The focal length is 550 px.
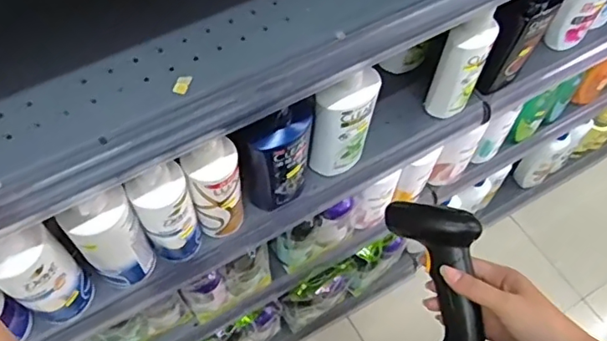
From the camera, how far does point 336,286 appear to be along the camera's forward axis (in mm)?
1284

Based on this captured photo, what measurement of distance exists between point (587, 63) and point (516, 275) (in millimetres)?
705

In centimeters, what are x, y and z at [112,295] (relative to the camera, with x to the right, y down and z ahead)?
(-25.6, 16.7, 73.1)

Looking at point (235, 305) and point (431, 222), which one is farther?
point (235, 305)

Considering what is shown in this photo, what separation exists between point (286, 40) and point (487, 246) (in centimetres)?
136.8

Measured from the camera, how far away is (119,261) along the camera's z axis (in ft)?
2.175

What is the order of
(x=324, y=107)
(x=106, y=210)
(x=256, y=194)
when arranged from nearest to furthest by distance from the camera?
(x=106, y=210) → (x=324, y=107) → (x=256, y=194)

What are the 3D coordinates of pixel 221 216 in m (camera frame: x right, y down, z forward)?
(-0.106, 0.058, 0.706)

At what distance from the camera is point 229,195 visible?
2.199 feet

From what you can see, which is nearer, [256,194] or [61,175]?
[61,175]

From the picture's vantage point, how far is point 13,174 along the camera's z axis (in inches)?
17.24

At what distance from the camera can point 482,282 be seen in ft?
1.682

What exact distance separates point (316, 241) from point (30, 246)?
2.068 ft

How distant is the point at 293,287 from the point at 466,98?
53.0 cm

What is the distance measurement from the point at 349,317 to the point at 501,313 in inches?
40.10

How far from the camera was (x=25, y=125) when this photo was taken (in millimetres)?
461

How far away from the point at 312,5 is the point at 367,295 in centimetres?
100.8

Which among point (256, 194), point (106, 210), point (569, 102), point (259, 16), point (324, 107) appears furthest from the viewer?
point (569, 102)

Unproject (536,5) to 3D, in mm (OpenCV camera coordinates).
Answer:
(322, -229, 761)

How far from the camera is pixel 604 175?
6.468 feet

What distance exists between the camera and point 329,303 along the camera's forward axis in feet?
4.399

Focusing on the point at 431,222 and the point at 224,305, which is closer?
the point at 431,222

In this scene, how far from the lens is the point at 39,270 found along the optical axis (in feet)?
1.906
